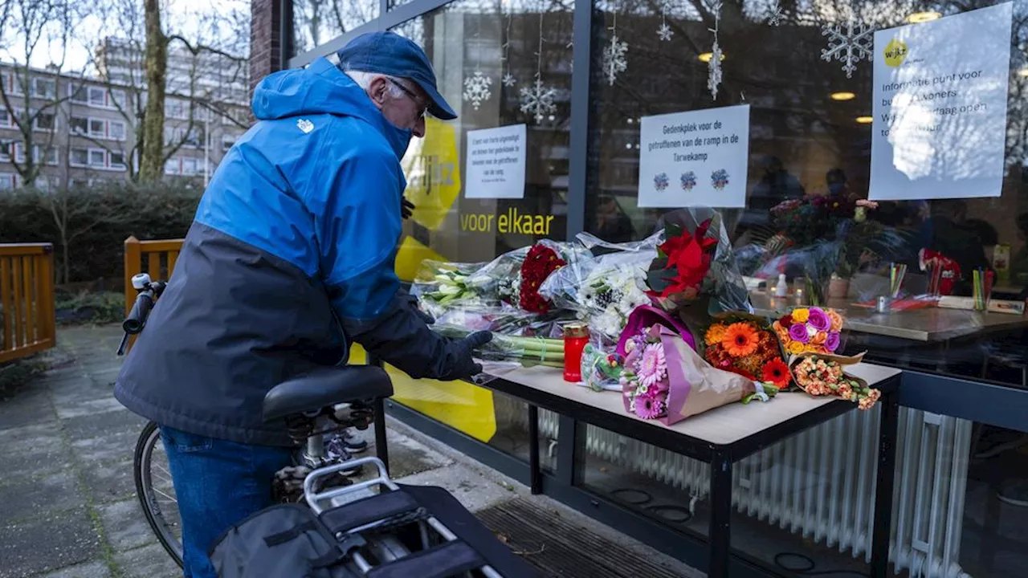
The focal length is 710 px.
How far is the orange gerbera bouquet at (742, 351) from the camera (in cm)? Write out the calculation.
Edges: (703, 344), (792, 375)
Actual span ≈ 28.2 cm
Apparent span = √((792 − 703)² + (375 − 344)²) = 94 px
Distance = focal length × actual span ÷ apparent span = 710 × 28.2 ÷ 94 = 213.0 cm
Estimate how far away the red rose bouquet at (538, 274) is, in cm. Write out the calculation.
Edges: (550, 246), (527, 311)
Actual span ≈ 26.1 cm
Apparent span = √((550 − 527)² + (311 − 246)²) = 69 px
Distance = focal length × actual span ÷ apparent span = 710 × 26.1 ÷ 69 = 268.6 cm
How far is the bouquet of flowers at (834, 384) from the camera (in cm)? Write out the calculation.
Edges: (789, 365), (880, 397)
Actual span ≈ 28.5 cm
Apparent span = √((880 − 789)² + (397 − 365)²) = 96 px
Distance = focal length × actual span ÷ apparent span = 710 × 28.5 ÷ 96 = 210.8 cm
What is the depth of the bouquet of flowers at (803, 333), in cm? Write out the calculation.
Edges: (773, 327), (842, 327)
Actual span ≈ 22.5 cm
Apparent span = 842 − 773 = 69 px
Distance = focal length × actual span ÷ apparent span = 710 × 22.5 ÷ 69 = 231.5 cm
